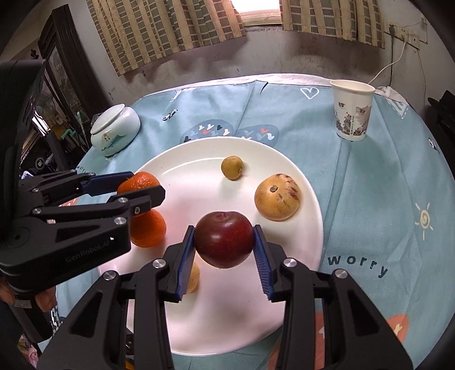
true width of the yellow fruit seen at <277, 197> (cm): 4.4
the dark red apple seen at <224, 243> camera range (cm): 9.6
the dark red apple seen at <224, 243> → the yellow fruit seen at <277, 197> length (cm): 7.7
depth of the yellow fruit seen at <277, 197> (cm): 15.2
